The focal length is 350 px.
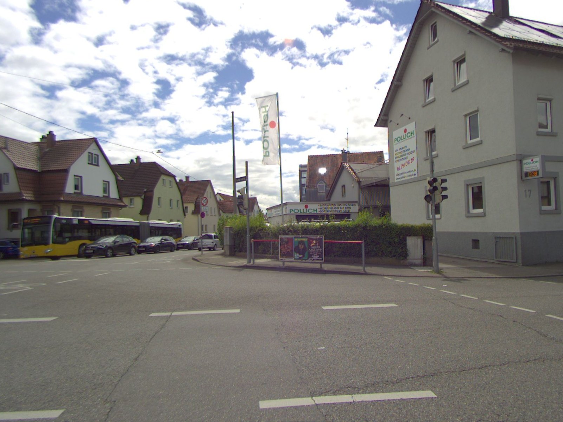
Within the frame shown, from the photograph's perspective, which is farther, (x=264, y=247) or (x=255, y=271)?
(x=264, y=247)

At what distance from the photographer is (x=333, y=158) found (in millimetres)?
55196

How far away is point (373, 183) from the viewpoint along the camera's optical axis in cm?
2660

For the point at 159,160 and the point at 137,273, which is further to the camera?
the point at 159,160

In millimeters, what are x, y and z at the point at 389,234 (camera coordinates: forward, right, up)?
(13284, 4222, -872)

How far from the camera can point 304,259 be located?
12944 mm

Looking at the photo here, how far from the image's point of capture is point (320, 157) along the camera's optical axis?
56.0 meters

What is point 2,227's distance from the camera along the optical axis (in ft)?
101

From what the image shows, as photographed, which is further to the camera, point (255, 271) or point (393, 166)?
point (393, 166)

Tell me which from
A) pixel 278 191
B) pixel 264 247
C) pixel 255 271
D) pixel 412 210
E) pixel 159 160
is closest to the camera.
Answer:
pixel 255 271

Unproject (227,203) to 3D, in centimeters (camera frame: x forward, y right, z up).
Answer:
(7773, -1185, 158)

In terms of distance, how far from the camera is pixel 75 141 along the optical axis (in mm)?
35236

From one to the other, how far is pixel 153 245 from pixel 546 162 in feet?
88.0

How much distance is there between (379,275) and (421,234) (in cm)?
352

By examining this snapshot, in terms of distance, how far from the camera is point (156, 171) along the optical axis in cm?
4770

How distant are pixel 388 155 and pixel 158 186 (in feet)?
114

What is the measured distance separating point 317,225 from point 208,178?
52161 millimetres

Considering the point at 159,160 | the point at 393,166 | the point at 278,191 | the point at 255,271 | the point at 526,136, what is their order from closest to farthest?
the point at 255,271, the point at 526,136, the point at 393,166, the point at 278,191, the point at 159,160

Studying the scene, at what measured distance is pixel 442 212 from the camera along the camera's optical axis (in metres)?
17.2

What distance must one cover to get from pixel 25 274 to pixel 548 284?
1605 cm

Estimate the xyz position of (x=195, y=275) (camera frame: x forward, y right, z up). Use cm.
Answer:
(1142, -278, -200)

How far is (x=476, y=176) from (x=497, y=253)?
11.0ft

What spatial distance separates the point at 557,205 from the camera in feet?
45.4
